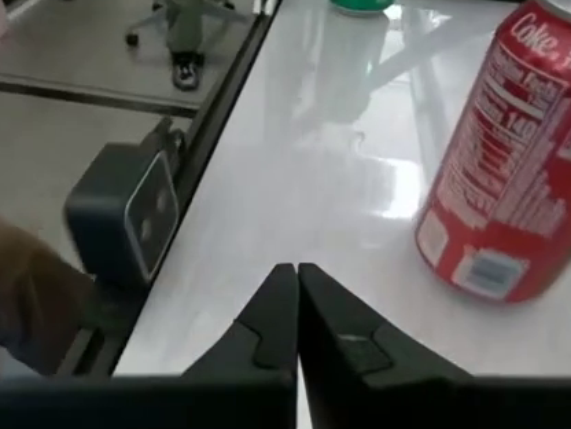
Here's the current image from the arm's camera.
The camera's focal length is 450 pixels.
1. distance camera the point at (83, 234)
I'd estimate 17.0 centimetres.
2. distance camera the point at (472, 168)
I'd estimate 17.4 centimetres.
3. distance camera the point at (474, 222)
I'd estimate 18.1 centimetres.
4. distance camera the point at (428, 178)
I'd estimate 27.1 centimetres.
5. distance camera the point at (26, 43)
I'd estimate 201.4 centimetres.
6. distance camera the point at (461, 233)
I'd estimate 18.7 centimetres.
